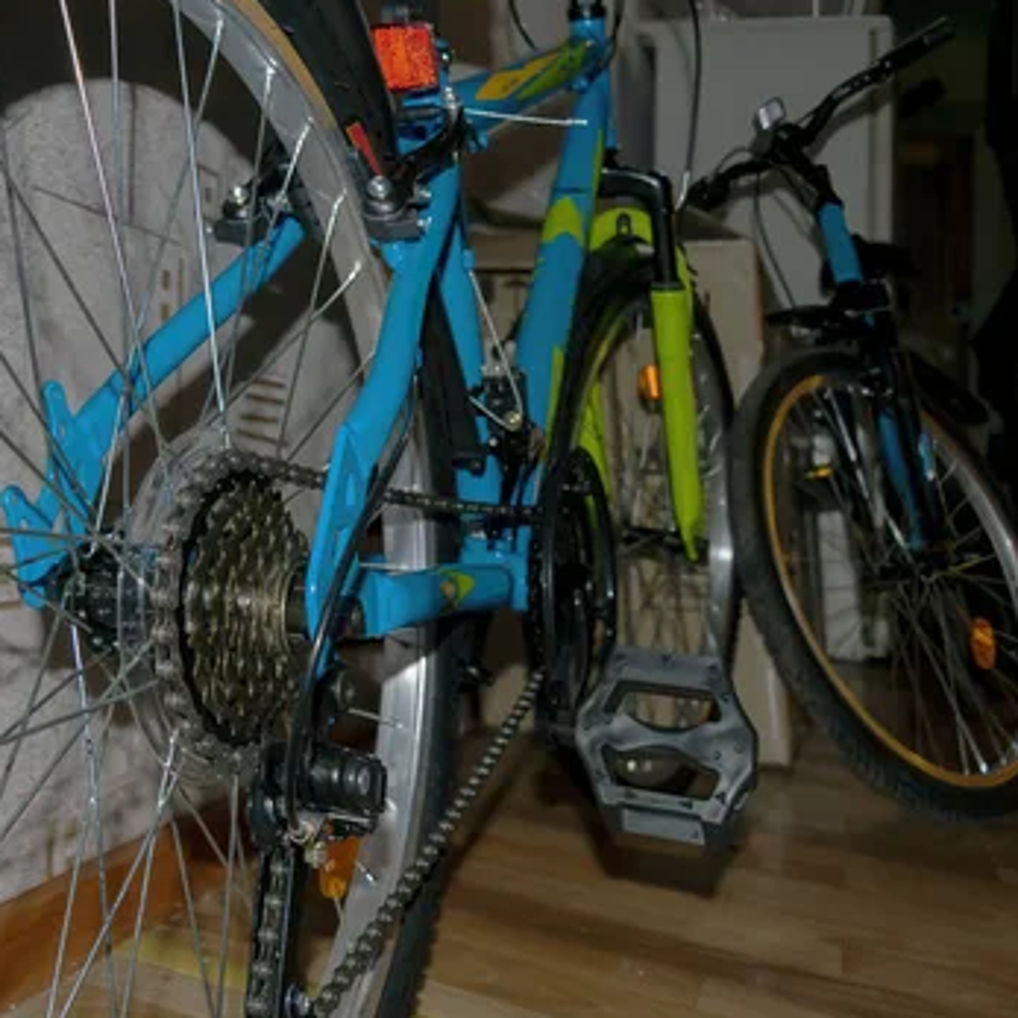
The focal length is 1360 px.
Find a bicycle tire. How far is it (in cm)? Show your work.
Position in the image: (808, 652)
Endpoints: (755, 382), (990, 817)
Apparent size = √((990 - 755)² + (817 - 382)²) = 494 px
Real size ≈ 58.2 cm
Depth = focal length · real size / apparent size = 1360 · 58.2 / 494 = 160.2 cm
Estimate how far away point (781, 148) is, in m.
1.804
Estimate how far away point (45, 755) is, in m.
1.372
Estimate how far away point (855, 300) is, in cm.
176.4
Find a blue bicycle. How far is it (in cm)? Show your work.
Position in the image: (884, 523)
Endpoints: (778, 101), (960, 817)
Apparent size = √((960 - 778)² + (817 - 101)²) = 739 px
Real size ≈ 101.2 cm
Depth = focal length · real size / apparent size = 1360 · 101.2 / 739 = 186.2 cm
